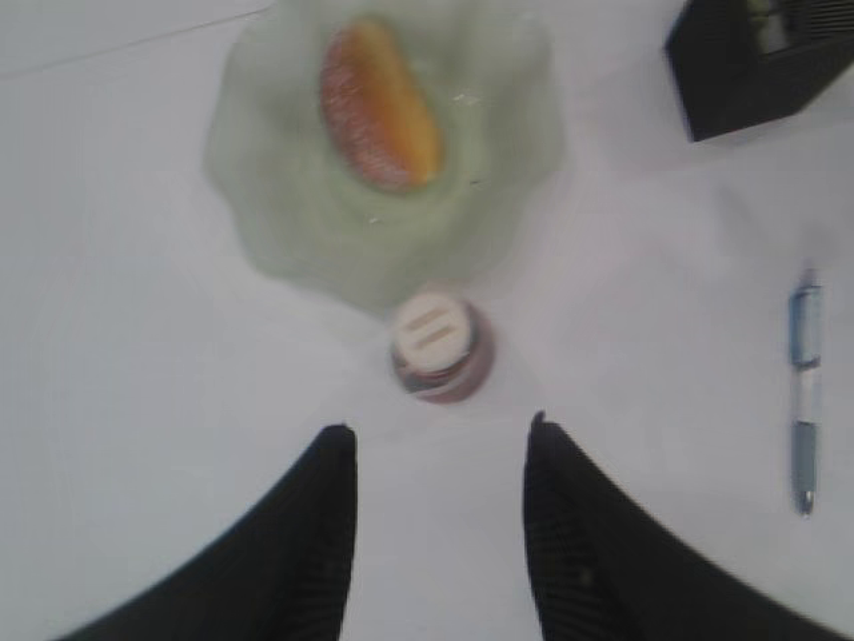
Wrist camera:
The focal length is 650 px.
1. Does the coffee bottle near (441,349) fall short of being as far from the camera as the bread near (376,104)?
yes
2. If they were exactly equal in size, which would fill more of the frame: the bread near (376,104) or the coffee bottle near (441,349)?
the coffee bottle
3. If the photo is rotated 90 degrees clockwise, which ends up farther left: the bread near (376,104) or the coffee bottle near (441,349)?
the coffee bottle
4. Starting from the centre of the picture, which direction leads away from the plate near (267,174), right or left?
right
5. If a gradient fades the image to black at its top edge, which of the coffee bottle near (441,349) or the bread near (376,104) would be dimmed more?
the bread
